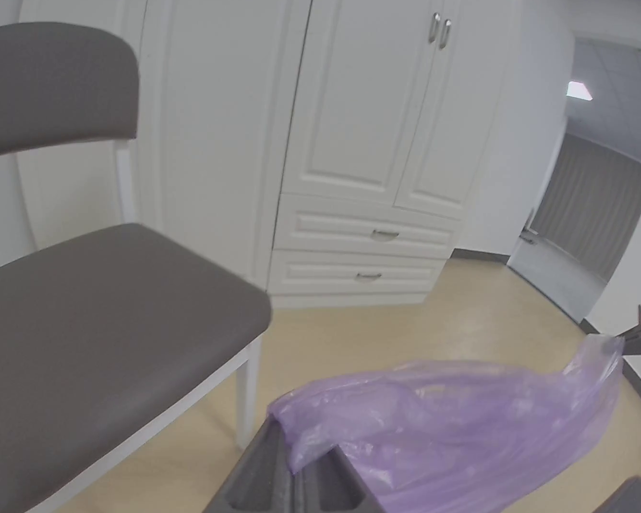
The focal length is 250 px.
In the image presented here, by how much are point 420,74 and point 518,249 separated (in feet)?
8.00

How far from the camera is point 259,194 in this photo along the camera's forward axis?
697 mm

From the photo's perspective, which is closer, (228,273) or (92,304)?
(92,304)

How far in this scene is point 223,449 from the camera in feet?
1.42

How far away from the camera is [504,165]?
1.63 m

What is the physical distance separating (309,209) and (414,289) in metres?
0.66

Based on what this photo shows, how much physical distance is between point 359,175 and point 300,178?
189 millimetres

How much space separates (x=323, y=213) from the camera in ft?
2.60

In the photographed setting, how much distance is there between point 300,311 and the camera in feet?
3.13

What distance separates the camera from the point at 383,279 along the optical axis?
1.02m

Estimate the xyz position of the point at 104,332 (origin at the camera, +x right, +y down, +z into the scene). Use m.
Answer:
(-0.203, 0.068, 0.175)

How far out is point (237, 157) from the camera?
0.63m

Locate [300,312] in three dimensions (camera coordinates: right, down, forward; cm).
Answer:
(-7.7, 21.9, 94.8)

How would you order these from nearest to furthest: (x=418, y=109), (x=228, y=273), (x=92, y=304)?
(x=92, y=304) → (x=228, y=273) → (x=418, y=109)

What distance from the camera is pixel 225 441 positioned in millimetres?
451

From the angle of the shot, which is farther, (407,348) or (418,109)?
(407,348)

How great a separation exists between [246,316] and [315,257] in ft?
2.04

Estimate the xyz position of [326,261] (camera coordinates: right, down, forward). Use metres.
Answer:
(0.021, 0.016, 0.888)

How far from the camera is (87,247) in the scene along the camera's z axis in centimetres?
28.6

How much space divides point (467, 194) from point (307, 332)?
2.760 feet

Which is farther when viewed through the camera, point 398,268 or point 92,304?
point 398,268

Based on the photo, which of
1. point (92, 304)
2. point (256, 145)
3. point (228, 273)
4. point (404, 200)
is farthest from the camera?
point (404, 200)

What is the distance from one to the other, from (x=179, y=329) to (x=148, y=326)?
0.106 ft
